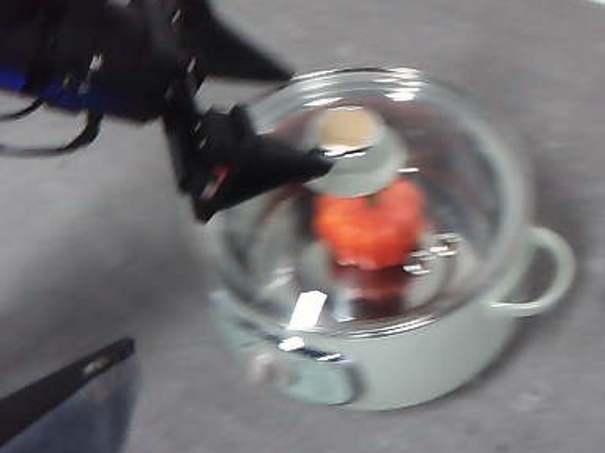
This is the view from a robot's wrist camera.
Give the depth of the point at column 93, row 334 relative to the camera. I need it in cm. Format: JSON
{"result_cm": 61.9}

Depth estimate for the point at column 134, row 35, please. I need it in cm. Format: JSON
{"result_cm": 38.1}

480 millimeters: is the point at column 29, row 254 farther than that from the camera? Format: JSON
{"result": true}

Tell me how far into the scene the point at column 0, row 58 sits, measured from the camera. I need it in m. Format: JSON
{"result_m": 0.364}

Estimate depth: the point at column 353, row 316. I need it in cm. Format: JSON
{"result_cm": 55.4}

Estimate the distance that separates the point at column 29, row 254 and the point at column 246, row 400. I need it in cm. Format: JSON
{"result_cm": 25.9}

